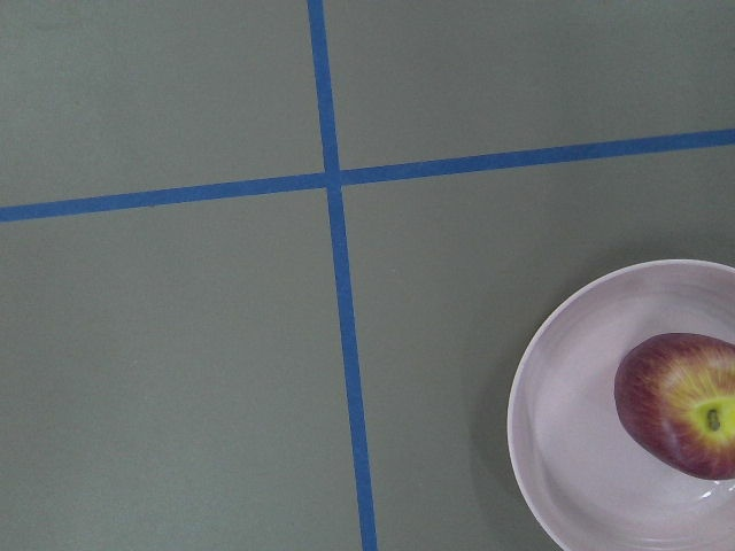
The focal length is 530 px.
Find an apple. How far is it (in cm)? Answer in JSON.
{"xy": [680, 402], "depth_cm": 27.3}
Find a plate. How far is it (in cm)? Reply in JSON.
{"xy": [563, 442], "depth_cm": 34.2}
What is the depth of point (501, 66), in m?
0.345
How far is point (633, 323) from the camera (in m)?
0.338
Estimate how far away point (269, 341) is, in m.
0.358
